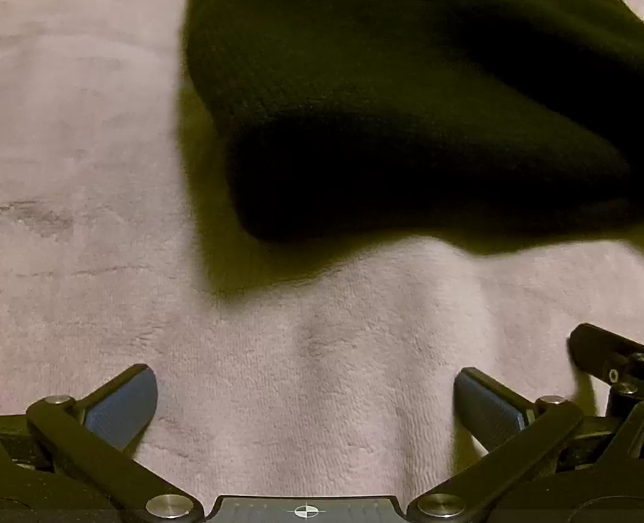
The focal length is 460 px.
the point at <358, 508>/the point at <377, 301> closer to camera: The point at <358, 508>
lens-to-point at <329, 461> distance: 4 inches
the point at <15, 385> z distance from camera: 4 inches
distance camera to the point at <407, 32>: 6 inches
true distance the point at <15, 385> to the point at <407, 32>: 7 inches
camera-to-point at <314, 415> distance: 5 inches
